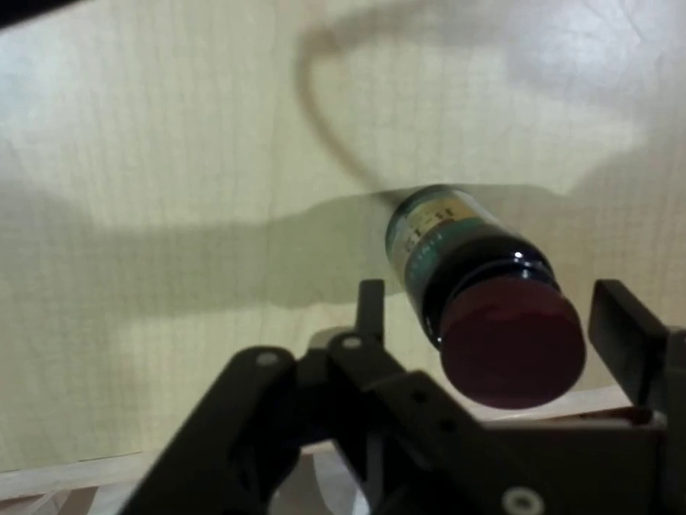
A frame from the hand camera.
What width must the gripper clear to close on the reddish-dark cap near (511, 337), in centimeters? 4.0 cm.
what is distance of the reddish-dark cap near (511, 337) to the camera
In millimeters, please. 148 mm.
